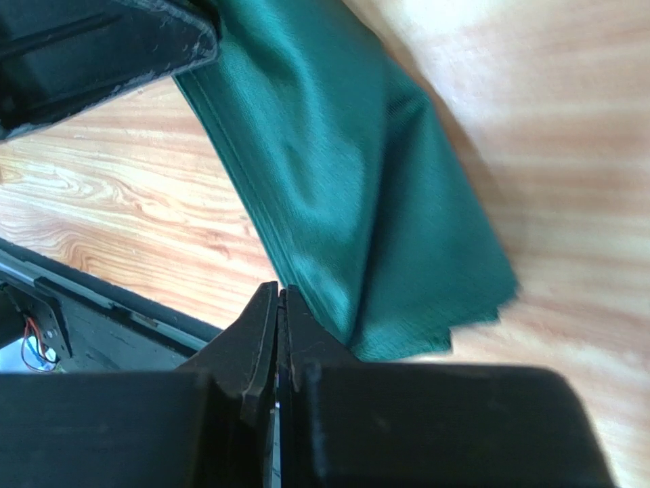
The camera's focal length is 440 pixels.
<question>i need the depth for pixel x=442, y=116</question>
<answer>148 millimetres</answer>
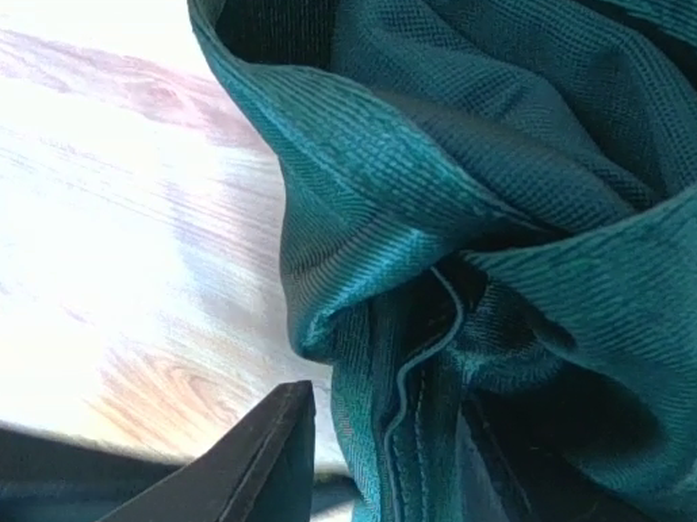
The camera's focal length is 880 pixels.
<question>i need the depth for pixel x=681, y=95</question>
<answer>93 millimetres</answer>
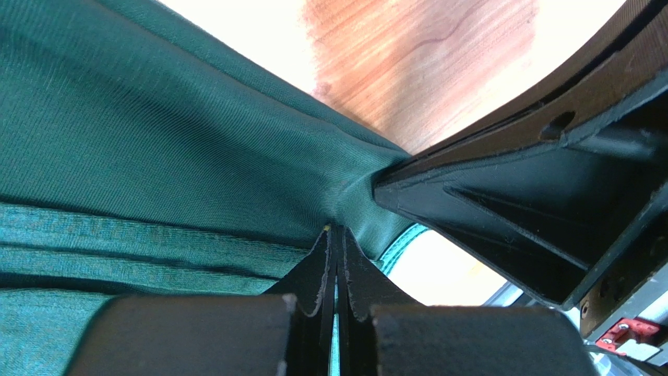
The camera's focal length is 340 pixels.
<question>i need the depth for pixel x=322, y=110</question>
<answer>121 millimetres</answer>
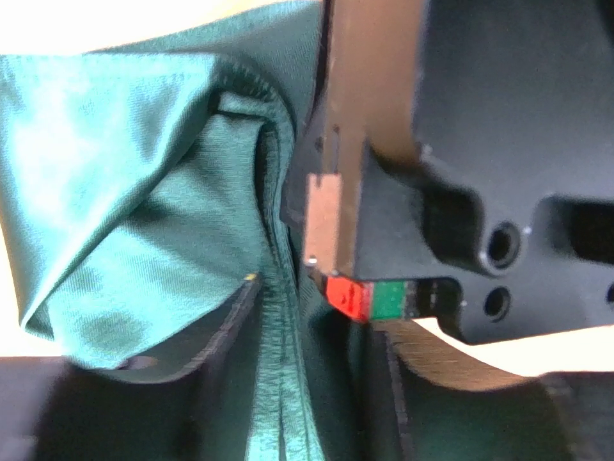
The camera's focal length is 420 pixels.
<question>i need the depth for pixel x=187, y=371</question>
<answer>67 millimetres</answer>
